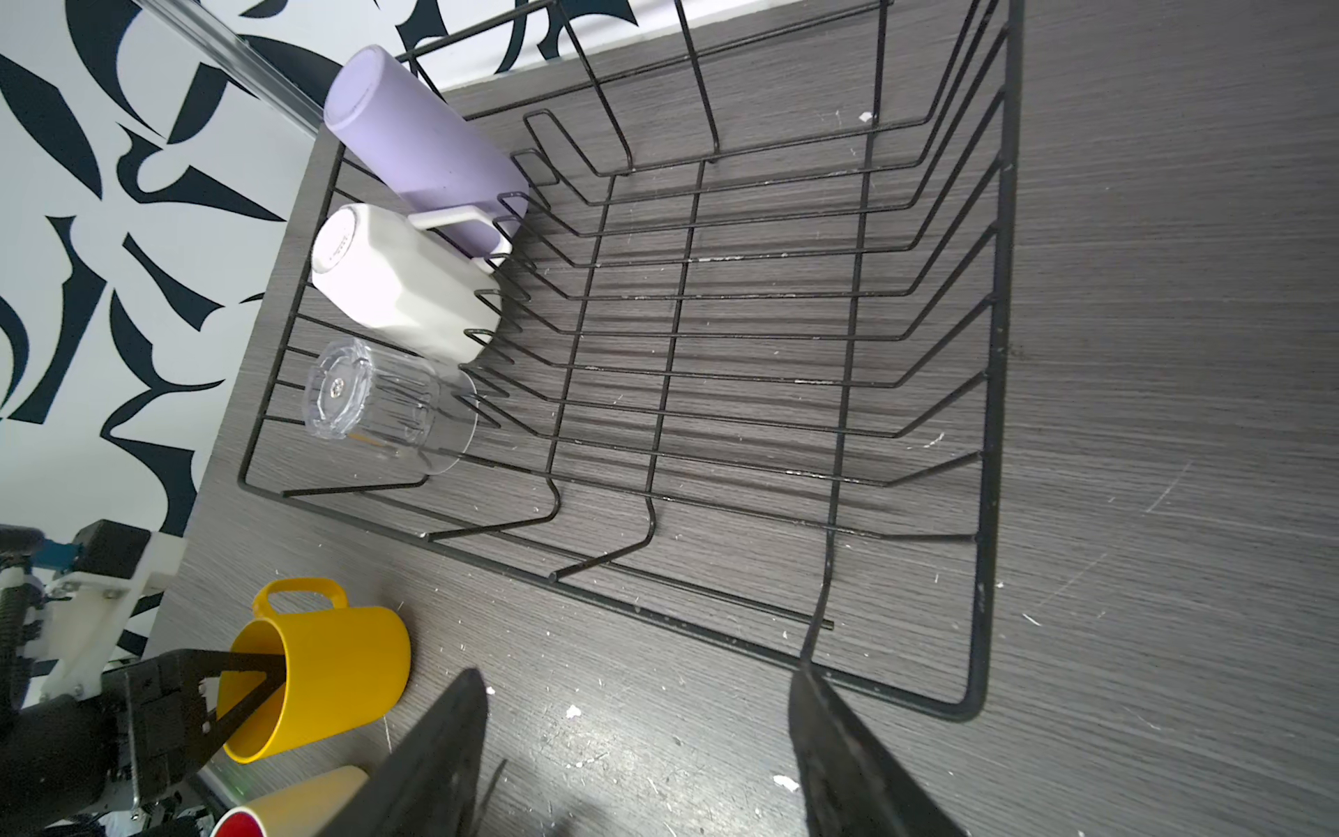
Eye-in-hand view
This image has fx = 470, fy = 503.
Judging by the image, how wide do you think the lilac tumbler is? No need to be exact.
7 centimeters
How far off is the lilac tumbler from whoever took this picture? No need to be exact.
30 centimeters
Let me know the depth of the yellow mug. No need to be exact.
33 centimeters
